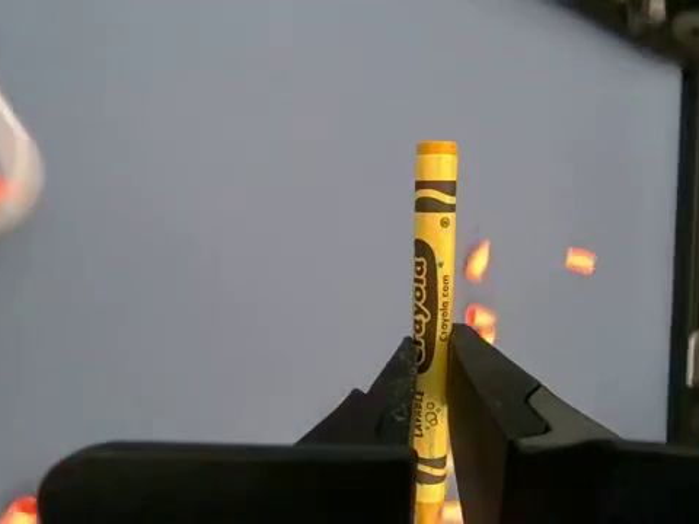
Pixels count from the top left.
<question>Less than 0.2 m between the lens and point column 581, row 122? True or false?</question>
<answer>false</answer>
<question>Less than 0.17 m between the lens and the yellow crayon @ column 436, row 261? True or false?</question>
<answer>true</answer>
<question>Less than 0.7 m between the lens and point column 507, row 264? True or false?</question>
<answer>true</answer>
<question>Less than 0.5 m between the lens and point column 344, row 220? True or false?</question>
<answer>true</answer>
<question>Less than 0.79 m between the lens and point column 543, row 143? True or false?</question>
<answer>true</answer>
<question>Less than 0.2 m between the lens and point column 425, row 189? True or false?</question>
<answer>true</answer>
